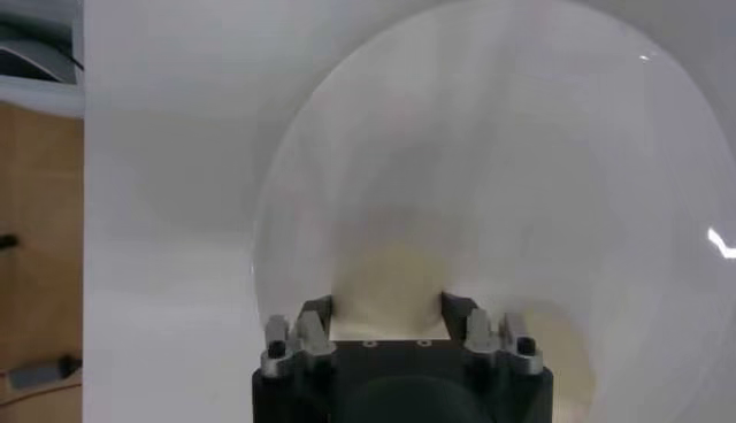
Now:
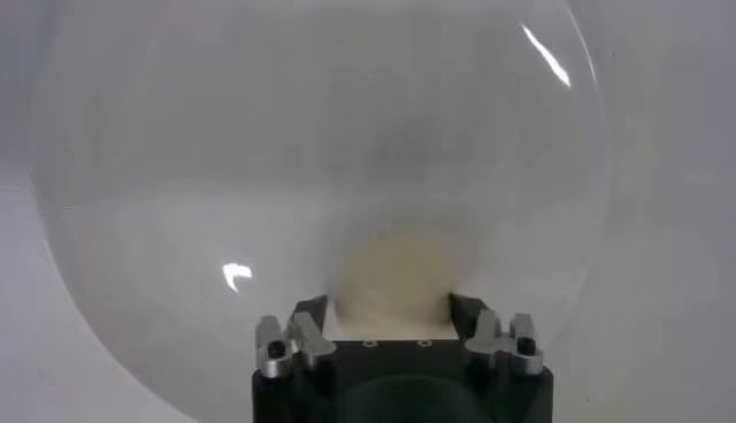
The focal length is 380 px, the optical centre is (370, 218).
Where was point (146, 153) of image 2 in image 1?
[337, 227]
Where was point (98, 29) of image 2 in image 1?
[322, 127]
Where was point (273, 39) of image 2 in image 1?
[453, 139]
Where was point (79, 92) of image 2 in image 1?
[298, 176]
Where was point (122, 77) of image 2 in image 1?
[330, 165]
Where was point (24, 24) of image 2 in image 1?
[256, 115]
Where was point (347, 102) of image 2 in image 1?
[507, 195]
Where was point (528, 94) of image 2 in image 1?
[667, 200]
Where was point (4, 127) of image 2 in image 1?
[226, 195]
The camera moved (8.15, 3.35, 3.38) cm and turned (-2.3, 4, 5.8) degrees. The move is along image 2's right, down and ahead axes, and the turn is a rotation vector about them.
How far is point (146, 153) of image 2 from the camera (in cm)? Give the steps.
In image 1: (337, 227)
Lens distortion: small
Without the rotation = (337, 227) rotated by (2.3, -4, -5.8) degrees = (310, 216)
Disparity in x = 310 − 146 = 164 px
Pixels from centre = 310 − 370 = -60 px
Depth = (focal length × move right − pixels from centre × move ahead) ÷ disparity = (380 × 8.15 − (-60) × 3.38) ÷ 164 = (3097 − (-202.8)) ÷ 164 = 3299.8 ÷ 164 = 20.1 cm
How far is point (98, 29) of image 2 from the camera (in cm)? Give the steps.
In image 1: (322, 127)
Lens distortion: small
Without the rotation = (322, 127) rotated by (2.3, -4, -5.8) degrees = (284, 116)
Disparity in x = 284 − 98 = 186 px
Pixels from centre = 284 − 370 = -86 px
Depth = (focal length × move right − pixels from centre × move ahead) ÷ disparity = (380 × 8.15 − (-86) × 3.38) ÷ 186 = (3097 − (-290.68)) ÷ 186 = 3387.68 ÷ 186 = 18.2 cm
